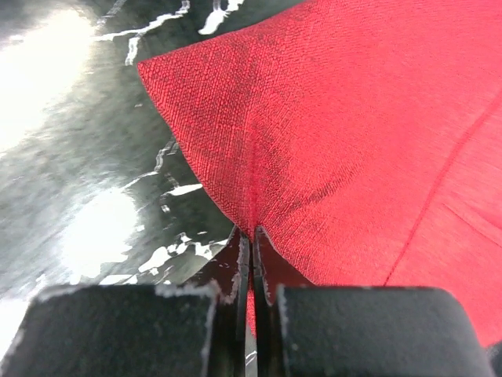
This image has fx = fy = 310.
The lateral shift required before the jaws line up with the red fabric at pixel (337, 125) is 3.8 centimetres right.
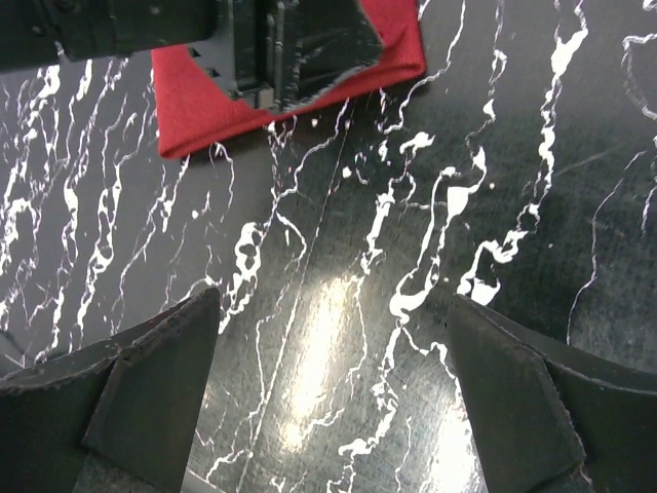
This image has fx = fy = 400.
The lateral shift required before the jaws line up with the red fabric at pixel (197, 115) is 10.1 centimetres left.
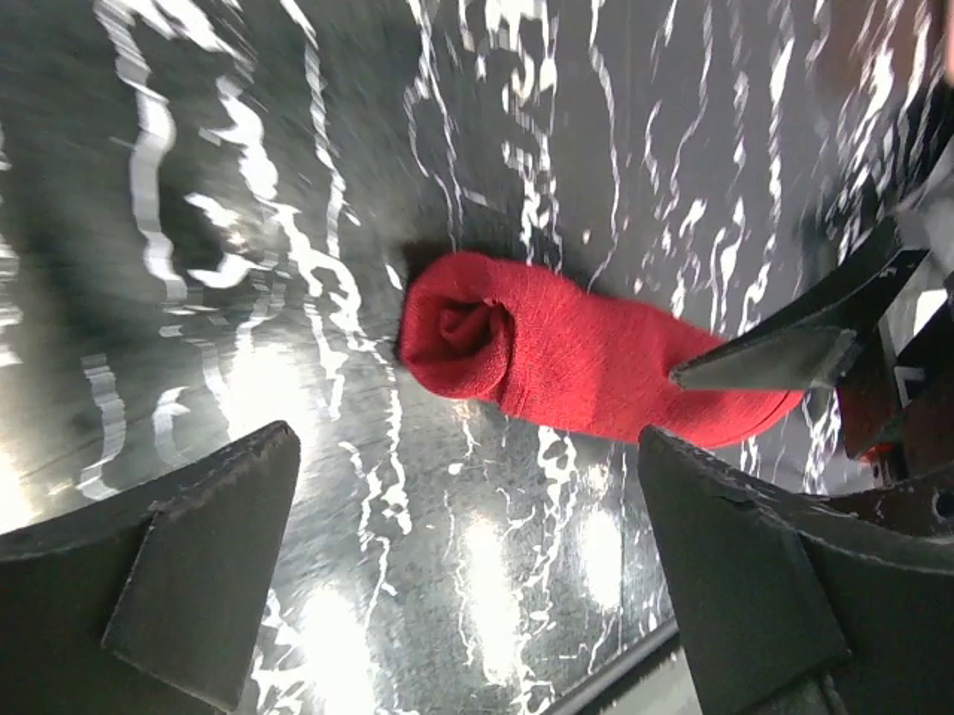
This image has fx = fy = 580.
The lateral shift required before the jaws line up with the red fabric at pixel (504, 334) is 1.1 centimetres right.
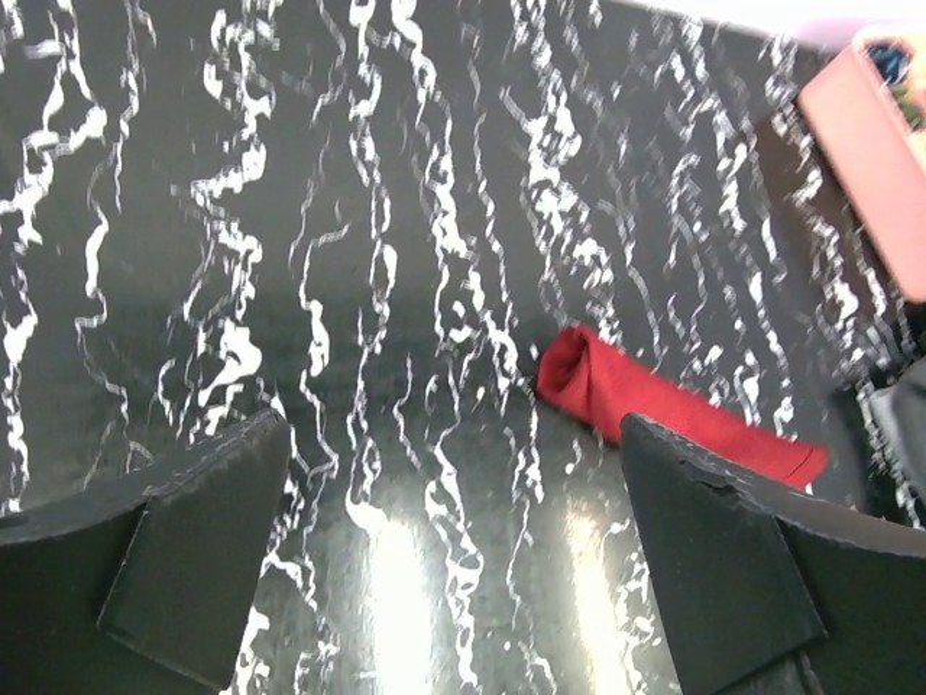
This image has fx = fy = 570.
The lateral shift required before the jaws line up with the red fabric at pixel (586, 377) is 8.9 centimetres right.
